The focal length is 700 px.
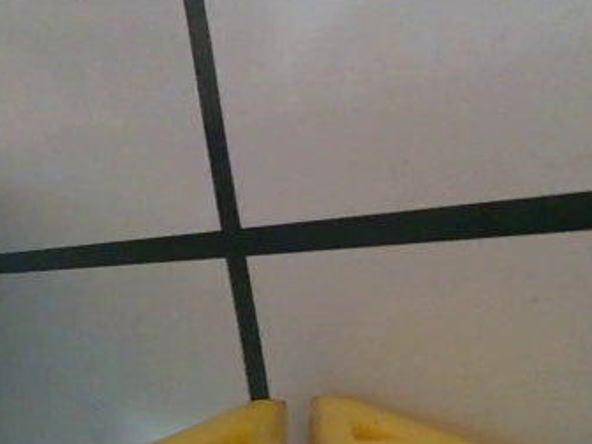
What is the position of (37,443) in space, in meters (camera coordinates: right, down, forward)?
(-0.051, 0.043, 0.138)

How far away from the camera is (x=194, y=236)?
105 mm

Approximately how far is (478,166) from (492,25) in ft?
0.05

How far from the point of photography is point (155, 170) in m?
0.11

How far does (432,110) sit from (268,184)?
0.03 meters

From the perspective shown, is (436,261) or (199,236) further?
(199,236)

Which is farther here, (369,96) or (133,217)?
(133,217)

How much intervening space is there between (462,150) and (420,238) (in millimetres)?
12

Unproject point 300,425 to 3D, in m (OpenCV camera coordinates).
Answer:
(0.001, 0.024, 0.086)

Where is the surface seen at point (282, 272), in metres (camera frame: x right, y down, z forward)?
(-0.002, 0.007, 0.096)

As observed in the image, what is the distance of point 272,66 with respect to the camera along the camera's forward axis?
9.2 centimetres

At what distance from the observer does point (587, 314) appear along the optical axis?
74mm

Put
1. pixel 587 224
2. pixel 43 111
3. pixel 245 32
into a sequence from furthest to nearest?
pixel 43 111 > pixel 245 32 > pixel 587 224

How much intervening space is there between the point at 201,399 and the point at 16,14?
0.246ft

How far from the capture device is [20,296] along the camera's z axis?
134 mm

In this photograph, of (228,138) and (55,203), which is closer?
(228,138)

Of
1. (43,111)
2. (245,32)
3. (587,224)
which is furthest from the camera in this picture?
(43,111)

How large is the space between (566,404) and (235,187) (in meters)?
0.05

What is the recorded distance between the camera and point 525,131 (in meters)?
0.07

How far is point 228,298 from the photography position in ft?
0.34

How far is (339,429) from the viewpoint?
81 mm

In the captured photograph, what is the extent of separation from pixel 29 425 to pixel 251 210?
7.5cm

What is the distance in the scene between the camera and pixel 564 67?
71mm
